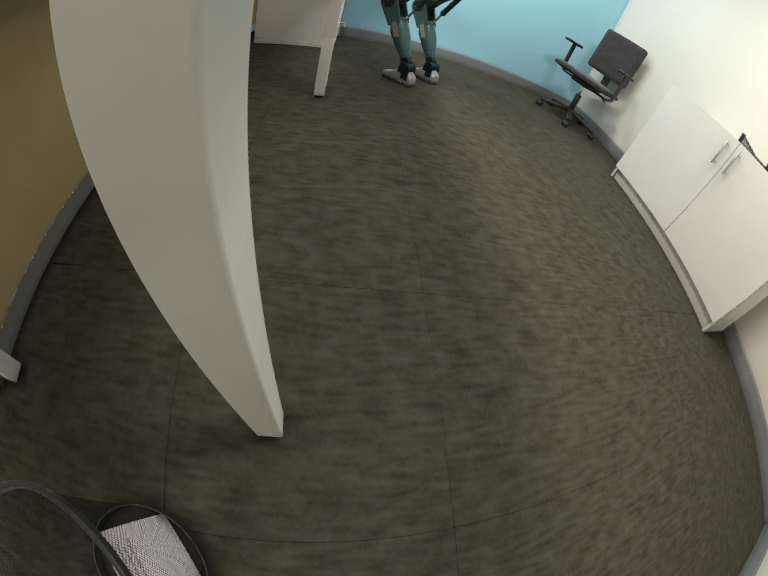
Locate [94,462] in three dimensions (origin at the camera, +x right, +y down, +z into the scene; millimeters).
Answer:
(-513, 309, 340)

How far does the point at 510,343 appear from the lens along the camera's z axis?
710 millimetres

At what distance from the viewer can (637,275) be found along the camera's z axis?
42.39 inches

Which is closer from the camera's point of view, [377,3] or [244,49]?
[244,49]

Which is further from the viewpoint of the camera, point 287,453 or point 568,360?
point 568,360

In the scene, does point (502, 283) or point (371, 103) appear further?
point (371, 103)

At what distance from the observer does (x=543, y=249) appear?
3.131 feet

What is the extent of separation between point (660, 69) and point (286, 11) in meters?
2.77

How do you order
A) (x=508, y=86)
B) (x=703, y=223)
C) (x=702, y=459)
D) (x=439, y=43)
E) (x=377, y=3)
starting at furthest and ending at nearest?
(x=508, y=86) → (x=439, y=43) → (x=377, y=3) → (x=703, y=223) → (x=702, y=459)

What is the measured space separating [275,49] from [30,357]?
2008 mm

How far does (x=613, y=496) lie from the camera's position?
20.72 inches

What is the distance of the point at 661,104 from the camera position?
118.9 centimetres

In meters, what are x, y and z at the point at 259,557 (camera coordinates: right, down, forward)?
(-0.197, 0.427, 0.354)

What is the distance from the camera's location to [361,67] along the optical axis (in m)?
1.56

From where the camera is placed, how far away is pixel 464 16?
186.5 cm

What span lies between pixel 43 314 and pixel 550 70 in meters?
3.59

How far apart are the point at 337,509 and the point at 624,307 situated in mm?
1096

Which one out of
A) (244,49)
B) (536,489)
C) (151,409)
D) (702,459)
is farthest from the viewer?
(702,459)

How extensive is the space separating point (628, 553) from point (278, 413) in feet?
2.98

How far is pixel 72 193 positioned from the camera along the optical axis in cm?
55.6

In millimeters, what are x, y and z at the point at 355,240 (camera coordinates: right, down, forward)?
(-69, -115, 768)

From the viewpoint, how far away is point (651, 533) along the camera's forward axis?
467 millimetres

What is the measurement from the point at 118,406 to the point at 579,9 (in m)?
3.62
